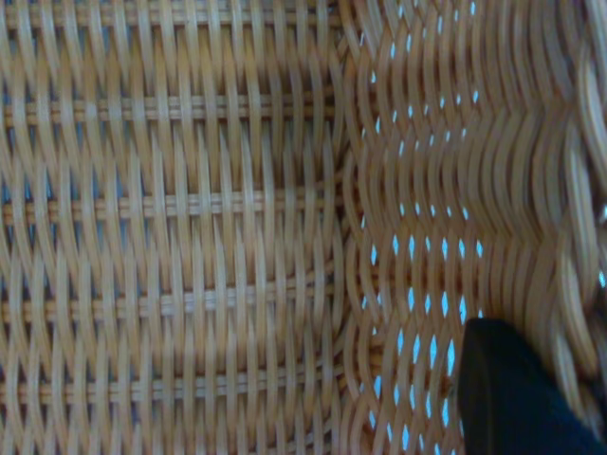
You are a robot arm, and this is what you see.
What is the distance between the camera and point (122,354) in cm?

16.6 cm

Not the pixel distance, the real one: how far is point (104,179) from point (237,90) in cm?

4.4 cm

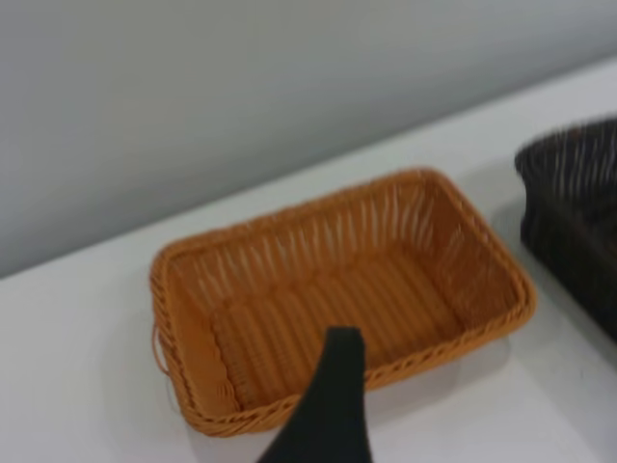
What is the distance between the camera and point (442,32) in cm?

76.2 cm

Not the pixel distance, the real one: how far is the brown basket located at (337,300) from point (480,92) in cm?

45.4 cm

